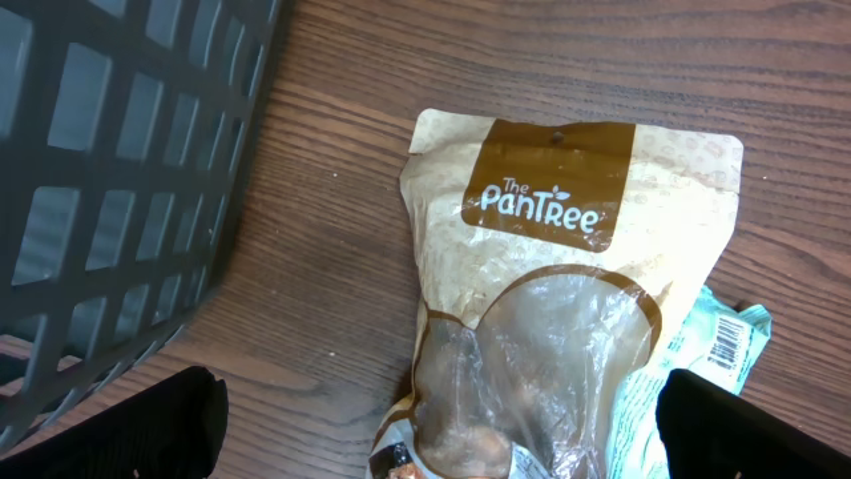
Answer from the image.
[request] Someone behind the camera has a finger on the pale green packet @ (716,345). Should I tell them to slide it left or right to reach the tan PanTree snack pouch @ (575,214)?
1: left
2: right
[reply] 1
[request] Which way, right or left in the image, would the tan PanTree snack pouch @ (575,214) be shoved if the pale green packet @ (716,345) were pushed straight into it?
1: left
2: right
[reply] 1
